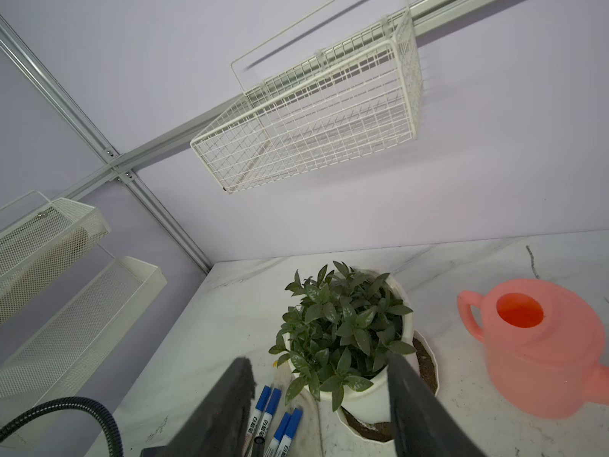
Input: How far is the point at column 348, row 206 from where the picture was taken? Report lengths in cm.
Output: 53.5 cm
Input: Relative to the camera, is the point at column 157, row 392 nearer than the pink watering can seen at column 539, row 355? True or false?
Output: false
Input: Which object, the point at column 389, row 280 or the point at column 128, row 82, has more distance to the camera?
Output: the point at column 128, row 82
Input: In terms of depth, which comes first from the camera: the point at column 11, row 440 or the point at column 104, row 202?
Output: the point at column 11, row 440
Input: Estimate the distance between the camera and the point at column 460, row 113. Report lengths in cm.
Output: 35.2 cm
Input: What's the length of the vector from the point at column 460, row 113 to the pink watering can seen at column 539, row 355? Report lengths in cm.
Output: 29.1 cm
Input: What's the spatial distance between the point at column 389, row 280 and the point at column 11, row 440? Report lengths in cm.
Output: 60.8 cm
